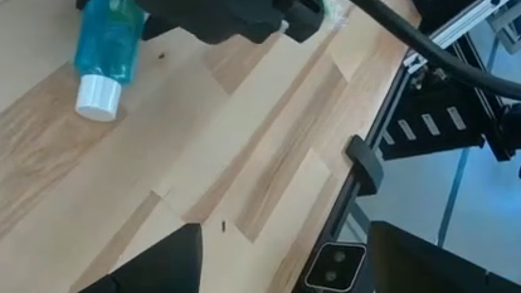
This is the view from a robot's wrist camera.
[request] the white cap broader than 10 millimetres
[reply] yes
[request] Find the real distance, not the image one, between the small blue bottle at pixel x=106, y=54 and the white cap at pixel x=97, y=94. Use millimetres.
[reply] around 28 millimetres
